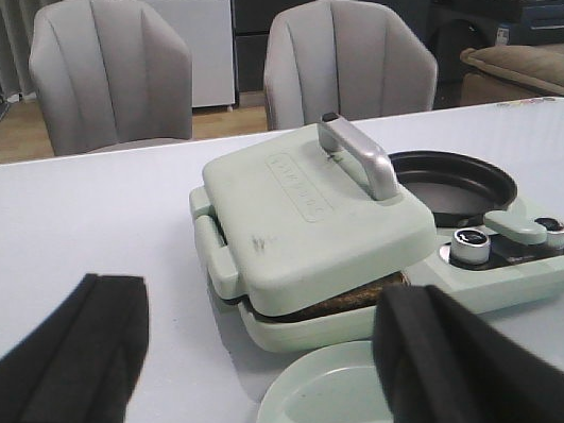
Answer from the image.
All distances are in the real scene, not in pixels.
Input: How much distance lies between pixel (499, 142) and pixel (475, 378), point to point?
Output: about 904 mm
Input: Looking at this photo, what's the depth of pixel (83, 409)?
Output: about 74 mm
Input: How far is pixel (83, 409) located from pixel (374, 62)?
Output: about 1476 mm
